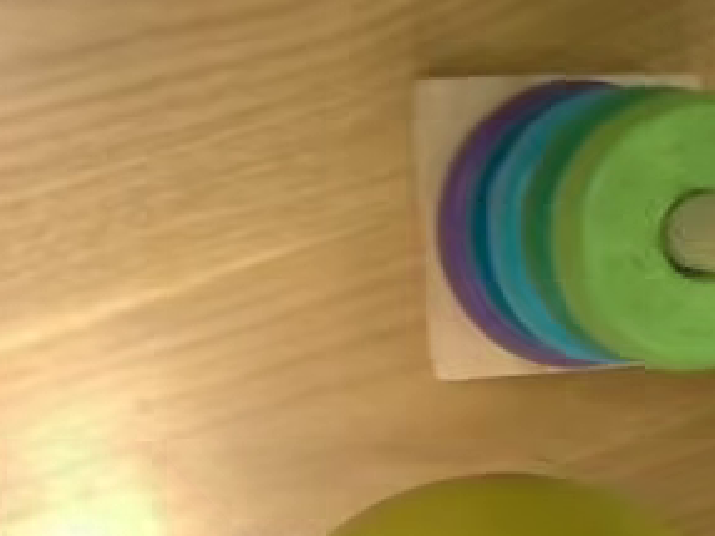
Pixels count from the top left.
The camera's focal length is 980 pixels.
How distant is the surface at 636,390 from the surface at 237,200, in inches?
5.3

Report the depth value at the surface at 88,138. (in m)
0.290

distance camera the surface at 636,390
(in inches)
11.9

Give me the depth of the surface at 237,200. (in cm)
29.3

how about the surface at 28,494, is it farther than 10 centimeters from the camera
Yes

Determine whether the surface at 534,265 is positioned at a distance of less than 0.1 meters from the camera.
No

